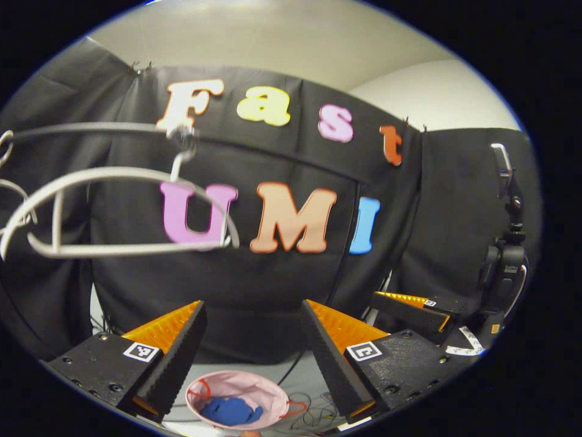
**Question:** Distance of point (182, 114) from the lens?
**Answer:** Approx. 0.46 m.

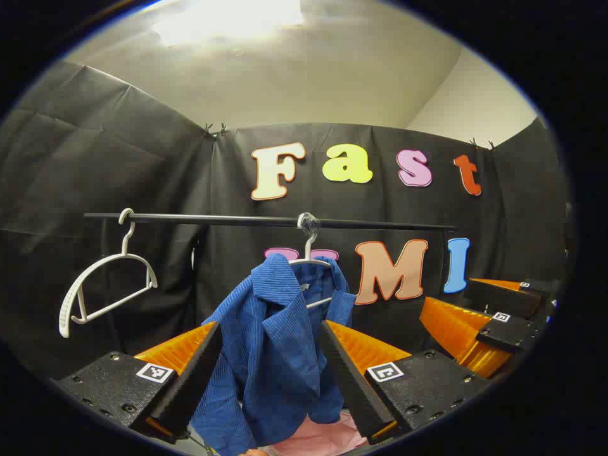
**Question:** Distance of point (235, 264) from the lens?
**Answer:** Approx. 0.84 m.

